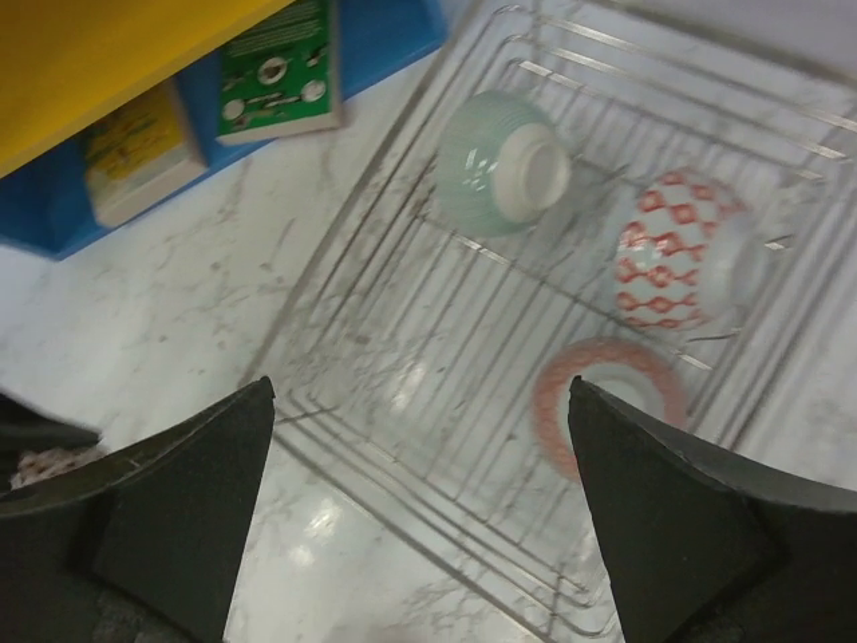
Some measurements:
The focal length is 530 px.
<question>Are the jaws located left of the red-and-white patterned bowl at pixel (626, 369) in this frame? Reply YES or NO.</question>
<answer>YES</answer>
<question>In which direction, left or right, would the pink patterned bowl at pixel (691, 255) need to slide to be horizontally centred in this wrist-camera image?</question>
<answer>left</answer>
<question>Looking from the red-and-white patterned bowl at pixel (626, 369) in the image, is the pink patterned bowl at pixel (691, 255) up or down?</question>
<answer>up</answer>
